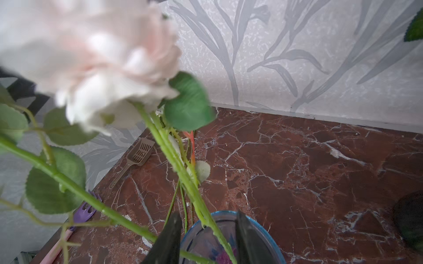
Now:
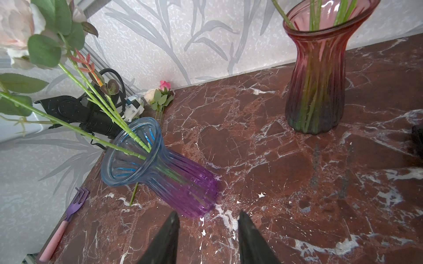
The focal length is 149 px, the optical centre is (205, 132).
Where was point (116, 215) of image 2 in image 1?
[130, 252]
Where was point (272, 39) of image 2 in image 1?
[371, 92]
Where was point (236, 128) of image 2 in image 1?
[305, 196]
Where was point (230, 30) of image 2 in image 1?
[319, 67]
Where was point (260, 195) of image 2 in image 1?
out of view
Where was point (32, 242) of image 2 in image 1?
[29, 239]
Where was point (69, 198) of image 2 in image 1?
hidden
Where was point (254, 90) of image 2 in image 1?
[332, 150]
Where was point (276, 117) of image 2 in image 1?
[370, 206]
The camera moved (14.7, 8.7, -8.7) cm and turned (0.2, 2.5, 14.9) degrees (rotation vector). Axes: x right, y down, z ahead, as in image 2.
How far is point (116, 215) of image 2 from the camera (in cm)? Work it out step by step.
Match in image 1: (130, 252)
Lens distortion: small, but non-square pixels can throw off triangulation
Depth ≈ 45.0 cm
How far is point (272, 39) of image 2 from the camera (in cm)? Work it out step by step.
Match in image 1: (371, 92)
Lens distortion: small, but non-square pixels can throw off triangulation
Depth ≈ 47.5 cm
